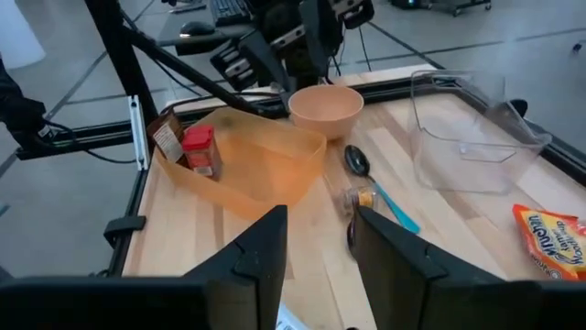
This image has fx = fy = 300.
Input: Estimate the distance from the fingertips to the red-and-yellow food packet at (552, 230).
Output: I'd put it at 41.9 centimeters.
